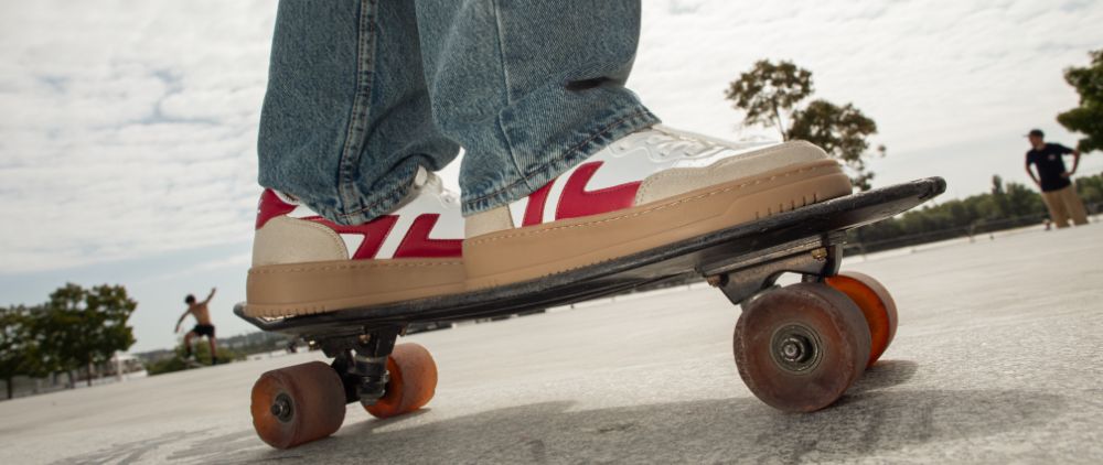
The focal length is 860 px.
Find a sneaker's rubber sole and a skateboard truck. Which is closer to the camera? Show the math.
Sneaker's rubber sole: pixel (349, 283), depth ~ 76.6 cm
Skateboard truck: pixel (775, 266), depth ~ 59.1 cm
Comparison: 59.1 < 76.6
Answer: skateboard truck
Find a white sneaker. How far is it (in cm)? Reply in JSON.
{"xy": [642, 202], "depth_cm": 60.6}
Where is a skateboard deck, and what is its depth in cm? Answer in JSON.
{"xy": [631, 266], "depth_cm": 59.7}
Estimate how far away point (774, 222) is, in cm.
54.8
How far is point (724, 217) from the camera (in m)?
0.572
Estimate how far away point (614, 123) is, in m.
0.648
